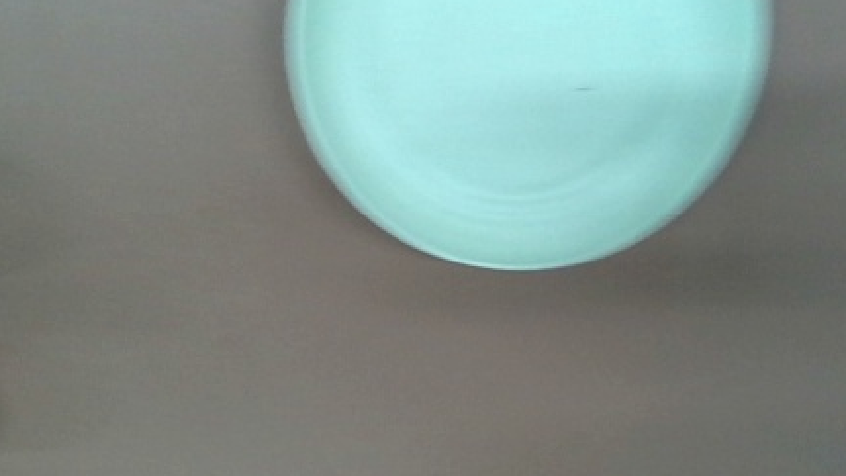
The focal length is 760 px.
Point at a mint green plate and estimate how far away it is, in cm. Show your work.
Position in the image: (529, 2)
Edges: (286, 29), (768, 29)
Apparent span = 768 - 286 = 482 px
True span ≈ 23.4 cm
Depth = focal length * true span / apparent span = 760 * 23.4 / 482 = 36.9 cm
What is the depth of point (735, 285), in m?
0.431
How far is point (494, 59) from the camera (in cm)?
38.9
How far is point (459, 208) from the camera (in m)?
0.412
